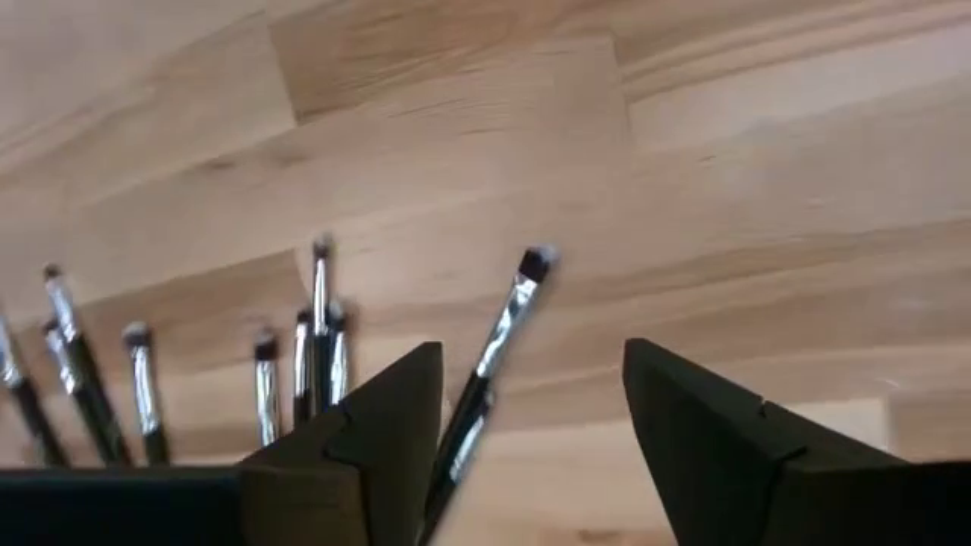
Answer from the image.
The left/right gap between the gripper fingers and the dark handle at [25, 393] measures twenty-seven centimetres left.
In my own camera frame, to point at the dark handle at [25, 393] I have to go down.
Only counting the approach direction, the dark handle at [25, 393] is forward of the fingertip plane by thirteen centimetres.
